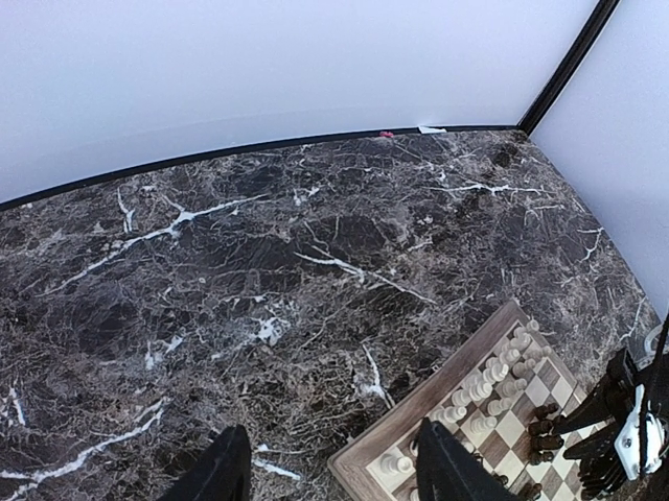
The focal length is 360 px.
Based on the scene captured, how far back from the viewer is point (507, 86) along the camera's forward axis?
0.627m

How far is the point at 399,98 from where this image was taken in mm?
547

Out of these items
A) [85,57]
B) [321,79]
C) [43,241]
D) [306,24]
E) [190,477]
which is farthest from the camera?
[321,79]

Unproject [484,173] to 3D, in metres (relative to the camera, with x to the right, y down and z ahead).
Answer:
(0.274, -0.135, 0.570)

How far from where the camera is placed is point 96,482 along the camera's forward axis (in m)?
0.217

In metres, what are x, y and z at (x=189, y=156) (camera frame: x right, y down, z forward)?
(-0.179, -0.127, 0.439)

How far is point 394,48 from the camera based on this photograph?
1.490 ft

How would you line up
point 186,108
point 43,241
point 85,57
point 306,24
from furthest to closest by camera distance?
point 186,108, point 306,24, point 43,241, point 85,57

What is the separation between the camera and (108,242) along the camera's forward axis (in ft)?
1.127

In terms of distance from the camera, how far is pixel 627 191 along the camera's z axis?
1.920 feet

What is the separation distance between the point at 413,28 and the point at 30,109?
503mm

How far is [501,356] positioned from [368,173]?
0.975ft

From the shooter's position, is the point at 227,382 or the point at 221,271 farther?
the point at 221,271

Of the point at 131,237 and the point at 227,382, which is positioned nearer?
the point at 227,382

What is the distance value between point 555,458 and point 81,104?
2.153ft

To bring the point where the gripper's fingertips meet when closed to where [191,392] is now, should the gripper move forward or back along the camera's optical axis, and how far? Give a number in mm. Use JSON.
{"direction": "forward", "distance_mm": 193}

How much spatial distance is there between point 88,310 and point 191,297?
11.0cm

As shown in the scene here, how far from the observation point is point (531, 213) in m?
0.547

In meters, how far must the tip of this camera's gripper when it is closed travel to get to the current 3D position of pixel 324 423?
0.229

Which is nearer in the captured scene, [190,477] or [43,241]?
[190,477]

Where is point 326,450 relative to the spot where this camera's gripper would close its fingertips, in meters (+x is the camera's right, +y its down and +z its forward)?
(-0.002, 0.121, 0.193)

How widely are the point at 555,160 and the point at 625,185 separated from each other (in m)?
0.196

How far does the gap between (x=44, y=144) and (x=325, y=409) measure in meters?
0.435

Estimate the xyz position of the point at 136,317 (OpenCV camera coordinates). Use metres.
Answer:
(-0.182, 0.063, 0.309)

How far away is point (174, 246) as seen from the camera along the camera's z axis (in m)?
0.361

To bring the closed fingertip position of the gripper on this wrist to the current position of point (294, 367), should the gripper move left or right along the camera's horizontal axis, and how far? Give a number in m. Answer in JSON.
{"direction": "left", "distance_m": 0.032}

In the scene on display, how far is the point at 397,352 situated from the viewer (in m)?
0.354
